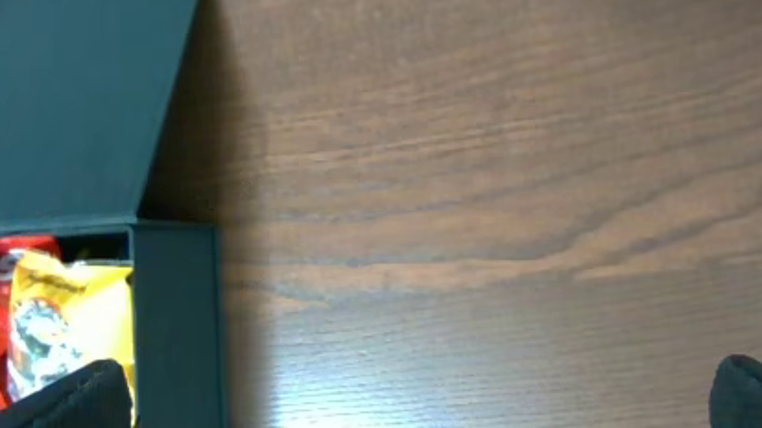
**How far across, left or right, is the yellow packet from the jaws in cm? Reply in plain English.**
16cm left, approximately.

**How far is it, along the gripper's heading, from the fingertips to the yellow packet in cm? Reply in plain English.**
16cm from the fingertips.

